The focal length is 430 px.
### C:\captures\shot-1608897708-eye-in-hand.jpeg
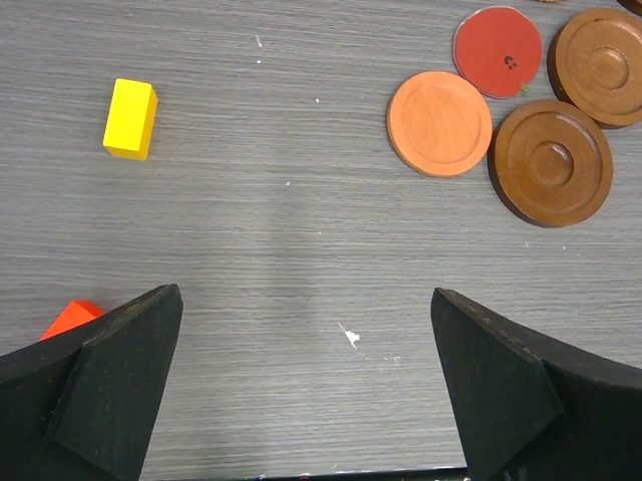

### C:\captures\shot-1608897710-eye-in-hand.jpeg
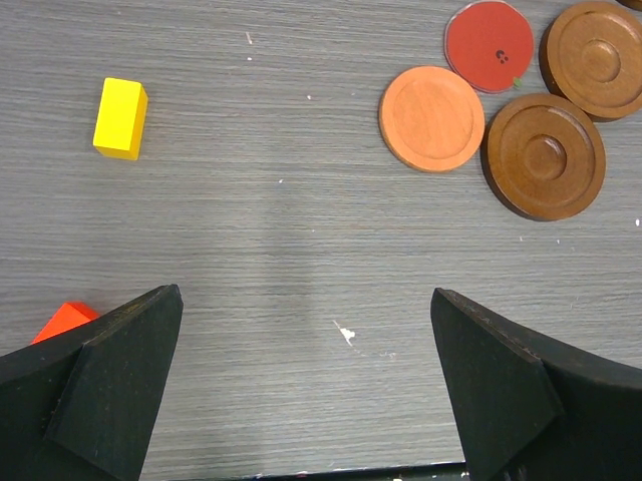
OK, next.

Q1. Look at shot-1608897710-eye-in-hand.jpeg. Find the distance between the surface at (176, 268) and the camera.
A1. Roughly 0.315 meters.

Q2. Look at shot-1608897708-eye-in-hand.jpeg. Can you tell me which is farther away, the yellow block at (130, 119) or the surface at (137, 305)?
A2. The yellow block at (130, 119).

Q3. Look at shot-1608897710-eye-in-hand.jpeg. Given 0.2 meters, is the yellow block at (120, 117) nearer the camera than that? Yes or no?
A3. No.

